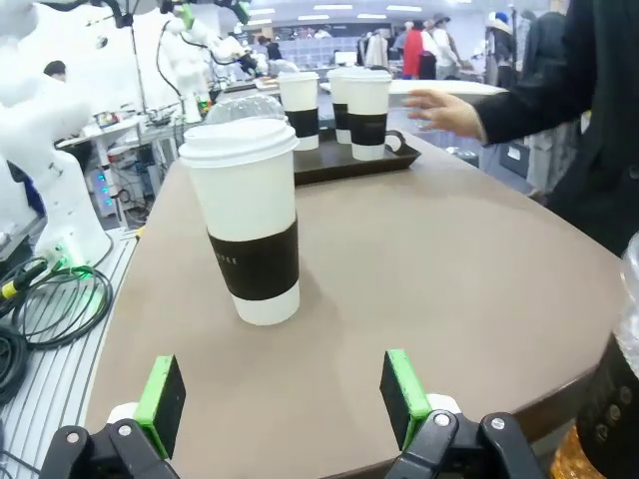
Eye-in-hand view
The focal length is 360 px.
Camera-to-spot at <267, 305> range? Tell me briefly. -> It's about 30.2 centimeters away.
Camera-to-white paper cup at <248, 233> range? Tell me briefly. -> It's about 26.0 centimeters away.
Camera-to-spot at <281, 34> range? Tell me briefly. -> It's about 544.1 centimeters away.
